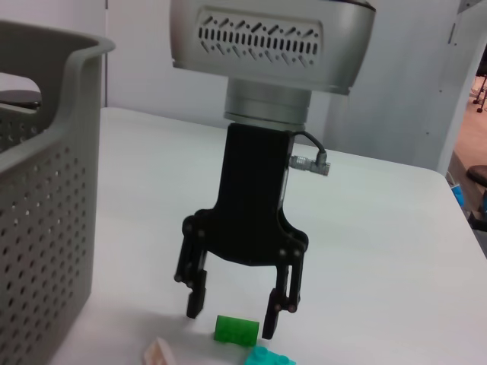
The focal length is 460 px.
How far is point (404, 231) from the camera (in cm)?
53.7
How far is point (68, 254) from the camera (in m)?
0.296
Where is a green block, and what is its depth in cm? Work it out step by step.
Location: (237, 331)
Endpoints: (215, 328), (257, 335)
Apparent span = √((257 - 215)² + (335 - 328)²) = 43 px
Actual span ≈ 3.1 cm
Distance = focal length × actual span / apparent span = 460 × 3.1 / 43 = 33.2 cm
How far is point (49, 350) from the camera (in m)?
0.293
